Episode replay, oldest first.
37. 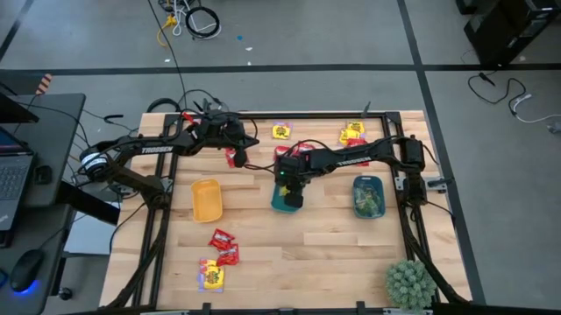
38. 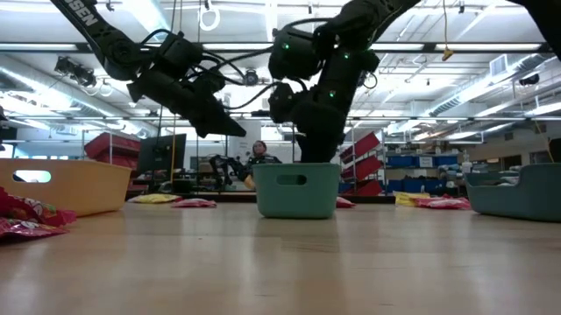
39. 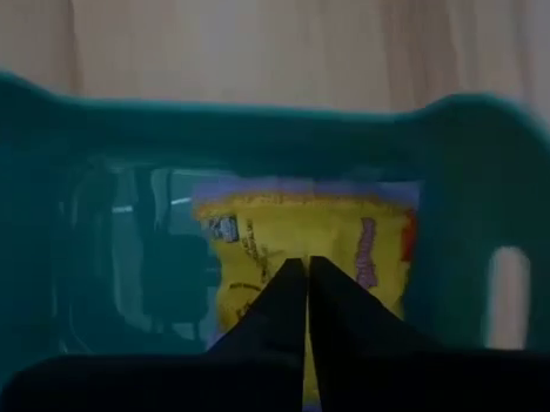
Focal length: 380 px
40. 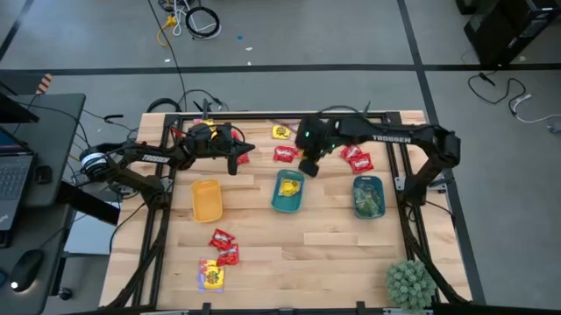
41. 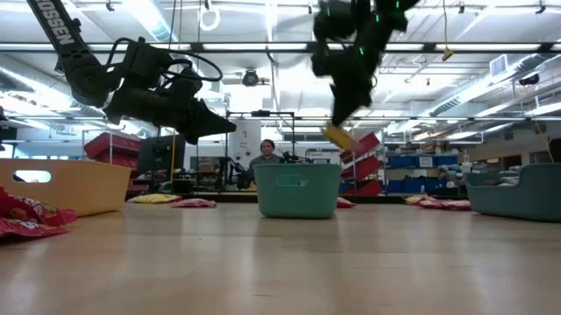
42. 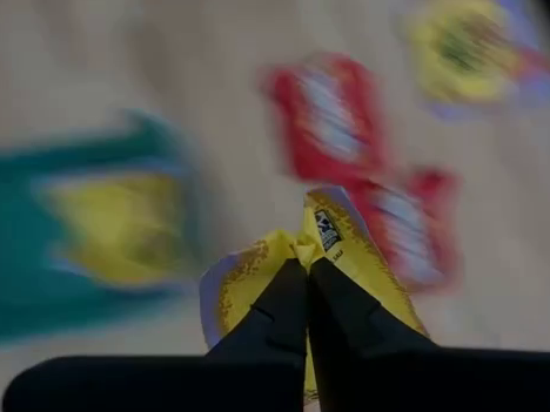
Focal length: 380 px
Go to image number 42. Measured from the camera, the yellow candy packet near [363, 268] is 11.0 cm away.
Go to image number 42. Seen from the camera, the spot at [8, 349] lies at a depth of 23.3 cm.
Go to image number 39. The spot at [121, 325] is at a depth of 13.8 cm.
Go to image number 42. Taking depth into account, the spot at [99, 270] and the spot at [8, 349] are 7.7 cm apart.
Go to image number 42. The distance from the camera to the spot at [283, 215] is 24.6 cm.
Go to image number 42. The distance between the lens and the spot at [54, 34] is 25.4 cm.
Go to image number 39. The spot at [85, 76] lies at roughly 14.3 cm from the camera.
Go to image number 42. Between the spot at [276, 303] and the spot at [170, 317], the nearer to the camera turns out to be the spot at [276, 303].
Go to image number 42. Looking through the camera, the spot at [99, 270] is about 23.6 cm away.
